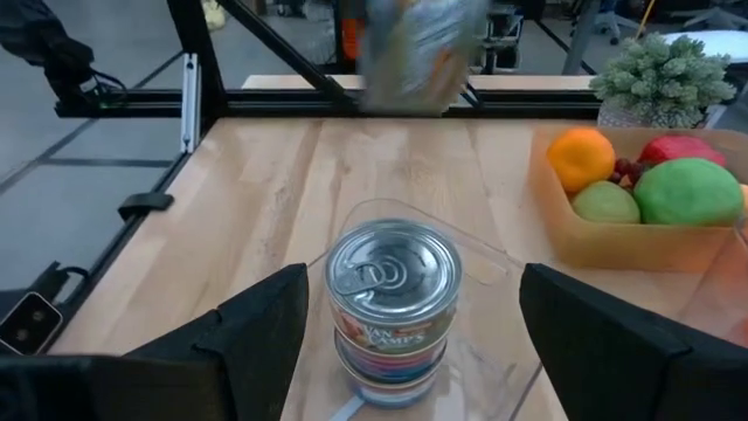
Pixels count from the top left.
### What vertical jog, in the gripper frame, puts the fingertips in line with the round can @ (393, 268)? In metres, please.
Go 0.052 metres down.

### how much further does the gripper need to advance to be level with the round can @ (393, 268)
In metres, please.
0.101 metres along the approach axis.

